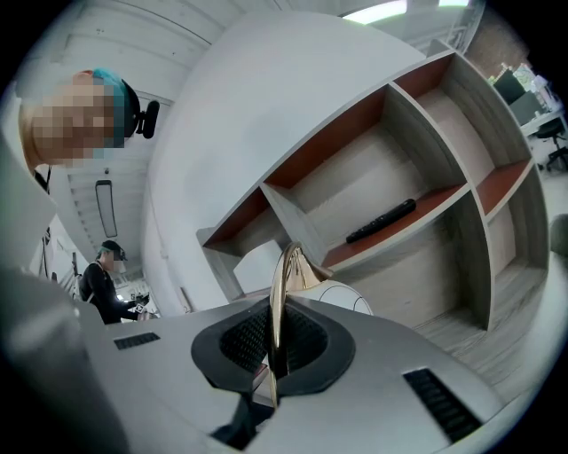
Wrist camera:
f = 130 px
Q1. Find the black remote and give the pixel.
A1. (382, 223)

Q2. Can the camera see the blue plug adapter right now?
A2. no

Q3. Estimate the real-world distance between the spot at pixel (397, 144) and the spot at pixel (260, 201). A rough figure will do. Don't use digits.
A3. thirty-eight centimetres

Q4. Depth to the spot at pixel (246, 271), please. A rough figure will do. Don't use digits.
A4. thirty-six centimetres

